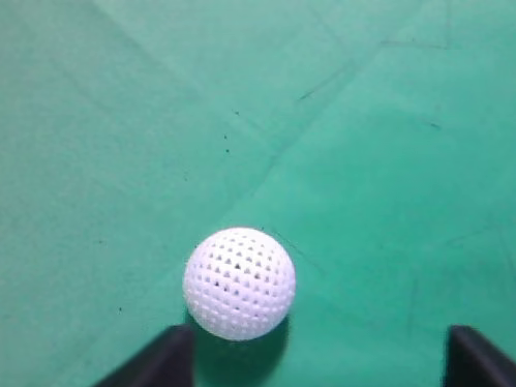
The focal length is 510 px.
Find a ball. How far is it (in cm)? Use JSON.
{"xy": [239, 278], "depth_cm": 16.8}
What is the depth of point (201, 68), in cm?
21.8
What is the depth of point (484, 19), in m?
0.24
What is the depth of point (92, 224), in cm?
20.3
